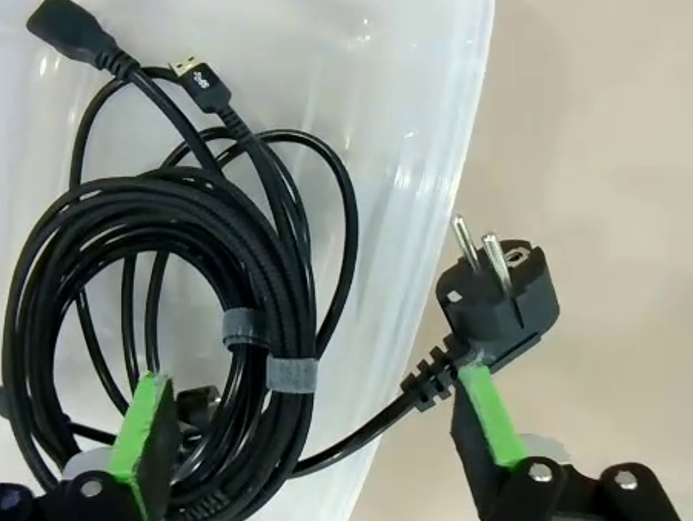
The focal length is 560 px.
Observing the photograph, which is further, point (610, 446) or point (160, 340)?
point (610, 446)

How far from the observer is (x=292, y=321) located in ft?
0.604

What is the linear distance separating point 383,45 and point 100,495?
22.8 centimetres

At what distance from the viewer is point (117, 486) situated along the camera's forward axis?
9.6 cm

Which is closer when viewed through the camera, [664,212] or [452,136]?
[452,136]

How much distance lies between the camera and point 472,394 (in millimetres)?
132

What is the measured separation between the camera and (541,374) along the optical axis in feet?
1.055

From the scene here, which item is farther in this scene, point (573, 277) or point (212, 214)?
point (573, 277)

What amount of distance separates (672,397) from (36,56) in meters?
0.443

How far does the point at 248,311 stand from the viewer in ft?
0.612

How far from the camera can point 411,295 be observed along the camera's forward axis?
17.9 centimetres

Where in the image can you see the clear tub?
[411,6]

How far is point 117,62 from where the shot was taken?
227mm

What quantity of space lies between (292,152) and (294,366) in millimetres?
123

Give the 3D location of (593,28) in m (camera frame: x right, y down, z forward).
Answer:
(0.139, -0.127, 0.271)

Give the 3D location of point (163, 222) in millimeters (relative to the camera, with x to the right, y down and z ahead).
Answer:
(-69, -14, 203)

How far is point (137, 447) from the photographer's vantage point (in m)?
0.111

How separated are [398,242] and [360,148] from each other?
0.339 feet
